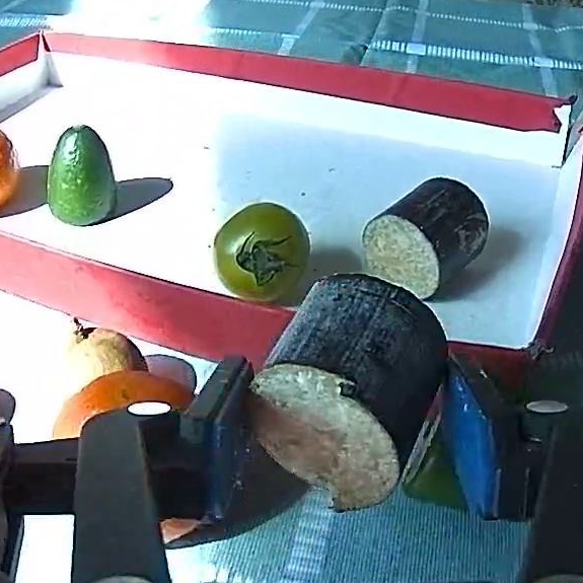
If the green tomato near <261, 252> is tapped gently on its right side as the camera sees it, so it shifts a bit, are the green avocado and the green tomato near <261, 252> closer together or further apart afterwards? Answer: closer together
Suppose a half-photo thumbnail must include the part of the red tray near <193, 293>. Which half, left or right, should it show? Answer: left
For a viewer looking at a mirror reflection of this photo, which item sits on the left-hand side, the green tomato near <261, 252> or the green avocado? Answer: the green tomato
